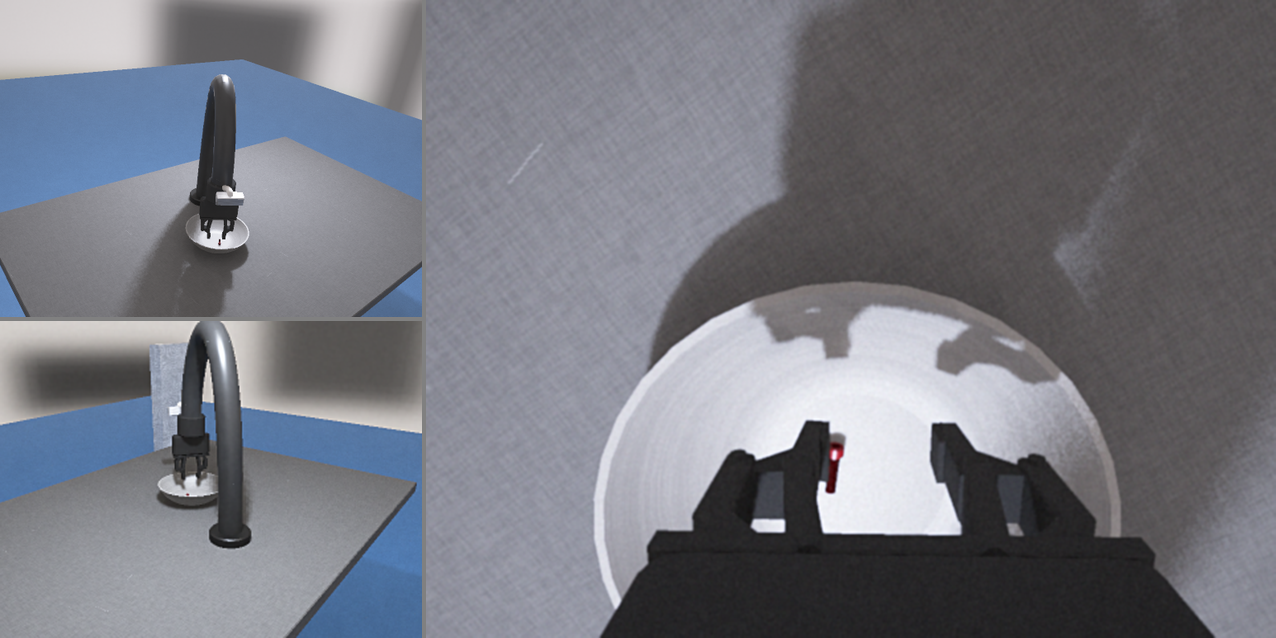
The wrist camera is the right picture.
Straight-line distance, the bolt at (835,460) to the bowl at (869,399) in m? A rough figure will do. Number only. 0.03
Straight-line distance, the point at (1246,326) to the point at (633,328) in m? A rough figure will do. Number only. 0.24
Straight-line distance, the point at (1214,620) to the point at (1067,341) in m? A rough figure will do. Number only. 0.15
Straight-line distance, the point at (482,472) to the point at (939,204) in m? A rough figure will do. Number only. 0.22
